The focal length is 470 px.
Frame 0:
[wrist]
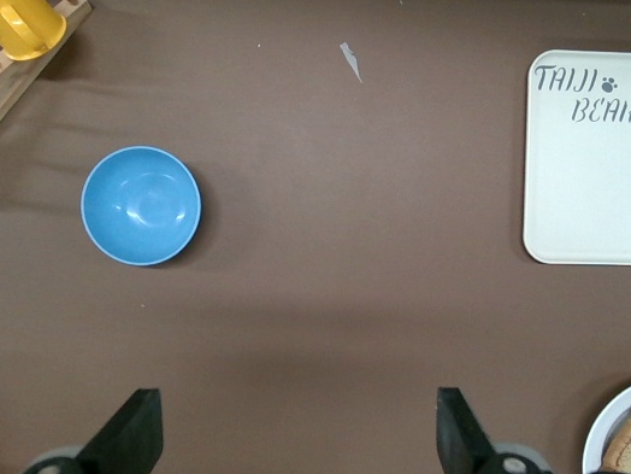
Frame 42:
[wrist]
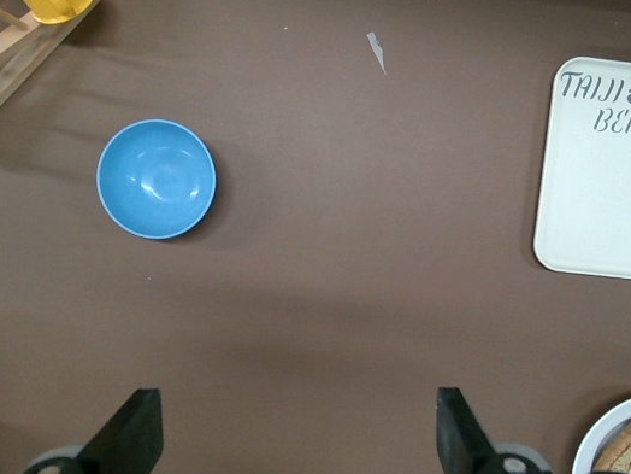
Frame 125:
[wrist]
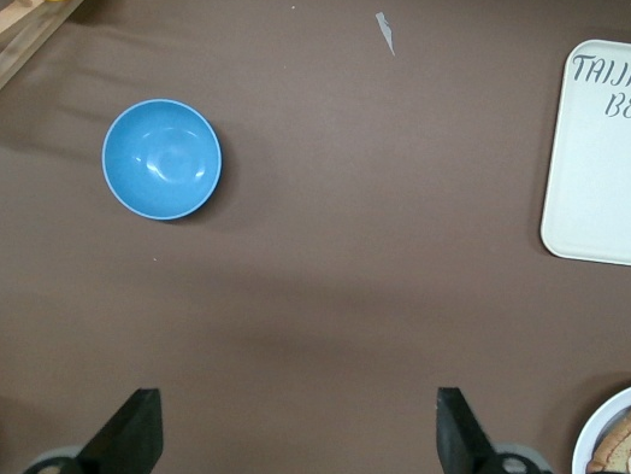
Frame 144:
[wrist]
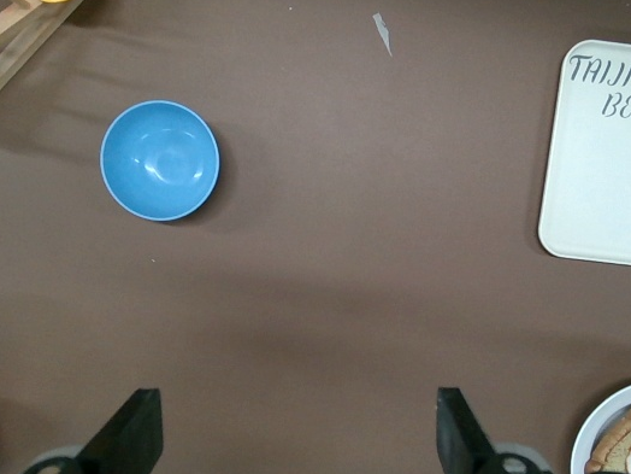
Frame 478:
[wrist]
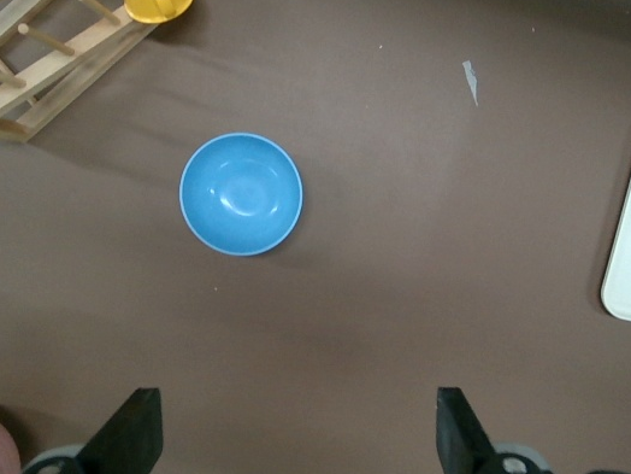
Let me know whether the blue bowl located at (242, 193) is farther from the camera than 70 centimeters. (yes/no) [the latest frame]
No
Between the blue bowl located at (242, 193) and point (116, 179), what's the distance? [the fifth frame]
Roughly 15.4 centimeters
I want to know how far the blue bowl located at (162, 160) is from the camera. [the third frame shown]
Roughly 55.9 centimeters
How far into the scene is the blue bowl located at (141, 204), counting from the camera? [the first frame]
Roughly 56.3 centimeters
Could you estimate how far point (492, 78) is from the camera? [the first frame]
Roughly 56.8 centimeters
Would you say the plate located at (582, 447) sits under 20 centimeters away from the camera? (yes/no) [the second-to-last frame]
No
